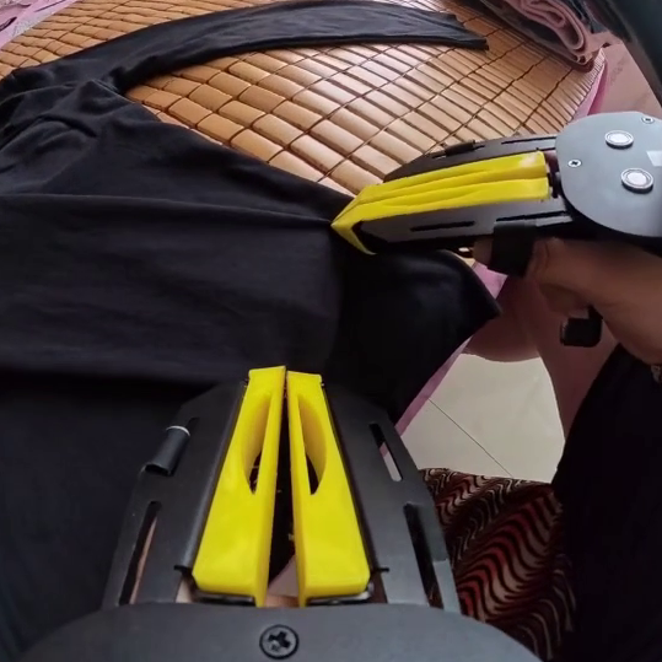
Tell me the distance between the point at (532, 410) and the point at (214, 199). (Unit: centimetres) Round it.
Close to 100 cm.
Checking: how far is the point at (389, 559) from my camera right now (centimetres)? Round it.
About 6 cm from the camera.
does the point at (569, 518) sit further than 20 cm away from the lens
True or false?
True
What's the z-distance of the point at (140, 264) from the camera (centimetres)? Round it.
I'd say 20 cm.
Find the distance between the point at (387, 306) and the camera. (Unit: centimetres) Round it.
It's 22 cm away.
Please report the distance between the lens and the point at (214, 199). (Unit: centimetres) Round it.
Estimated at 22 cm.
